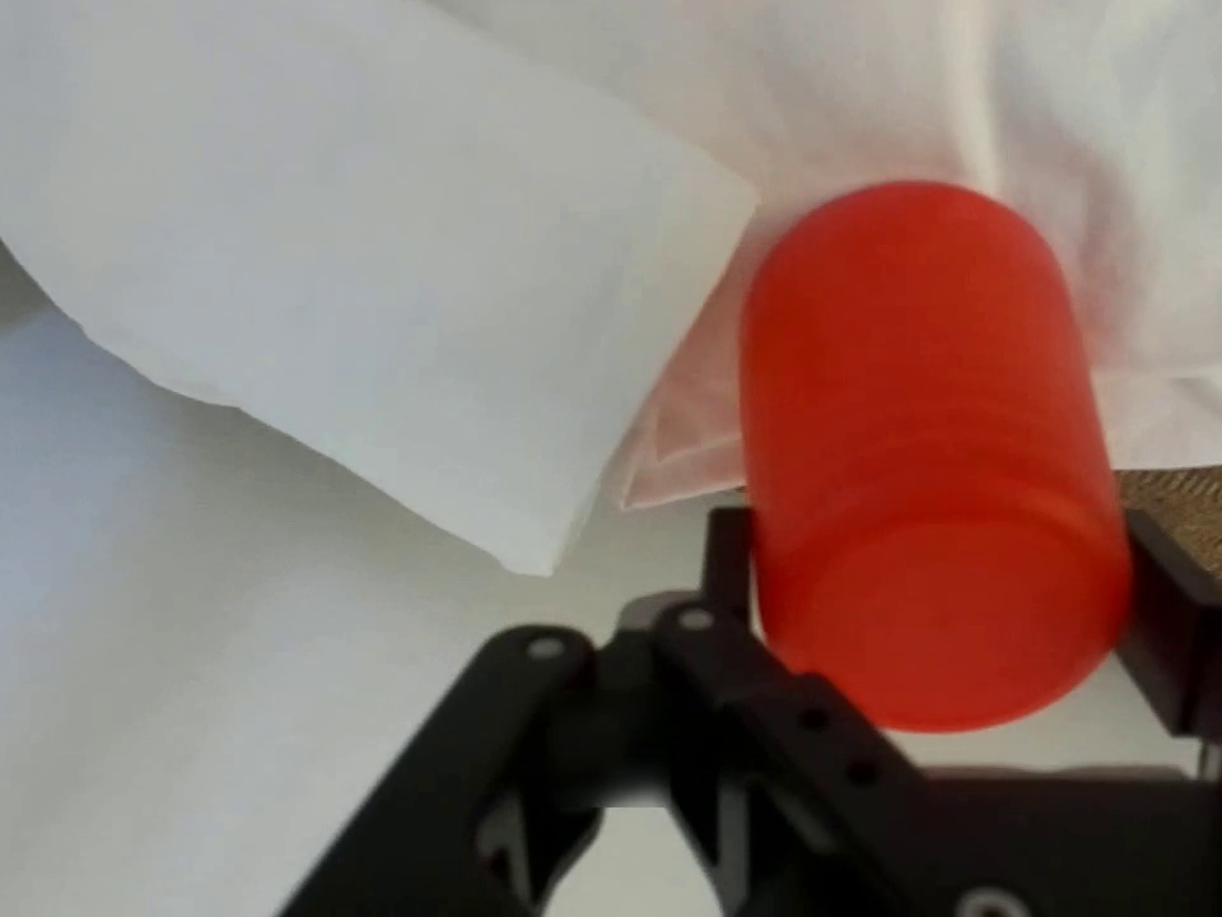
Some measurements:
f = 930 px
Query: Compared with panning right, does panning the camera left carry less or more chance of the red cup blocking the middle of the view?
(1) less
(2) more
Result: (1) less
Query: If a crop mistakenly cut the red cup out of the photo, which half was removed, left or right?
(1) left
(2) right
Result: (2) right
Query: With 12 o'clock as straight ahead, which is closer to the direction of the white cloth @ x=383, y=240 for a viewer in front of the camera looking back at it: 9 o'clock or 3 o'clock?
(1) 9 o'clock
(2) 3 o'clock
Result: (2) 3 o'clock
